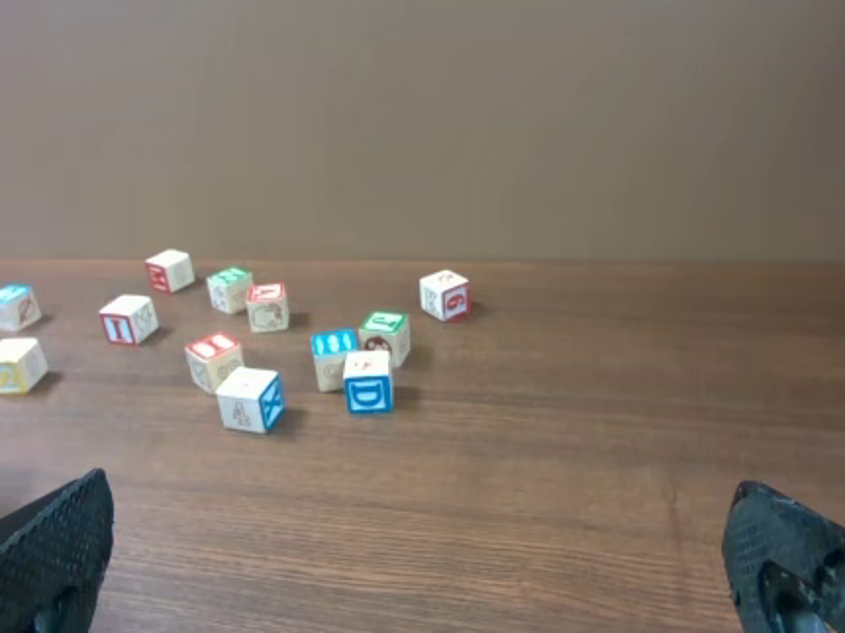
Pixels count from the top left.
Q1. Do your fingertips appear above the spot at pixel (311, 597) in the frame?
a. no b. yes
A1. b. yes

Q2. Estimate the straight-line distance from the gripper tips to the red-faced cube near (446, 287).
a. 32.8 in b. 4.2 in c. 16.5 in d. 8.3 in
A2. c. 16.5 in

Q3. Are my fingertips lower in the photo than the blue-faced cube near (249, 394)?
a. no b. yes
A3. b. yes

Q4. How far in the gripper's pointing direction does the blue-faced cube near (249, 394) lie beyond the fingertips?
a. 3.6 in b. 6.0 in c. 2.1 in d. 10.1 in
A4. d. 10.1 in

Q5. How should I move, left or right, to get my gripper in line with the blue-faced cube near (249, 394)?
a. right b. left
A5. b. left

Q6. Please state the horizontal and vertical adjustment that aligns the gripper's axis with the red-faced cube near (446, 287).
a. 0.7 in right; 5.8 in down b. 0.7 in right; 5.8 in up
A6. a. 0.7 in right; 5.8 in down

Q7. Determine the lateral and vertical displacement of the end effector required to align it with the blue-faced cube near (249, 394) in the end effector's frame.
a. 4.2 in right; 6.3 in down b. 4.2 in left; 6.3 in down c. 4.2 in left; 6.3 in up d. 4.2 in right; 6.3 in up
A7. b. 4.2 in left; 6.3 in down

